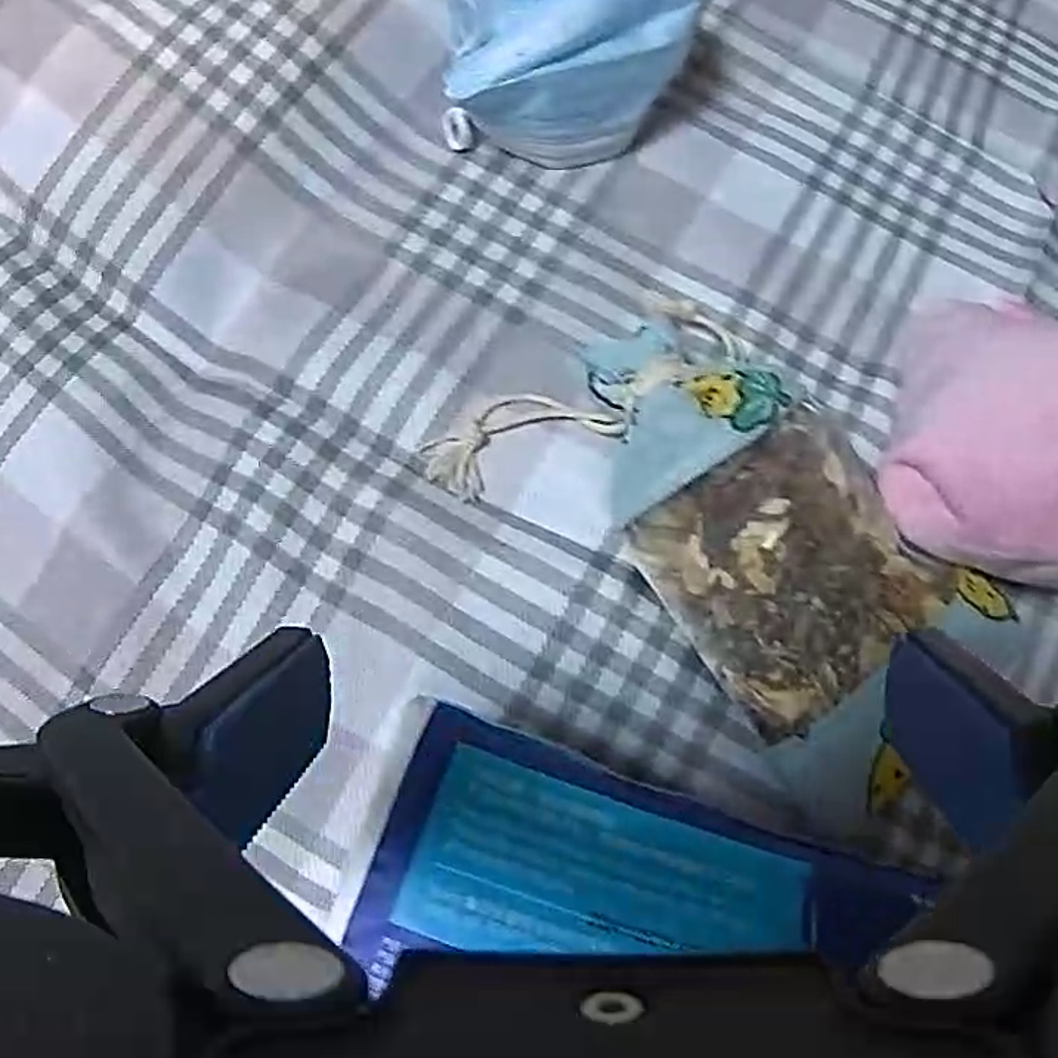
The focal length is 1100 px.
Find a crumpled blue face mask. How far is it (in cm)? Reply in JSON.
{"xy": [571, 34], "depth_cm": 29.9}
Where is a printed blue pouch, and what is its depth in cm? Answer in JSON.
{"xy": [681, 411], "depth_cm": 25.5}
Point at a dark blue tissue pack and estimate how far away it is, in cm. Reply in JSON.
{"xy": [593, 854], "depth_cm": 18.9}
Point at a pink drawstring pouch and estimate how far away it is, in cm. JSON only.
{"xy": [1043, 463], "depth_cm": 25.7}
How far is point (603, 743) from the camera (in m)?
0.26
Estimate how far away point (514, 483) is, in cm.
28.3
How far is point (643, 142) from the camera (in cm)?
34.6
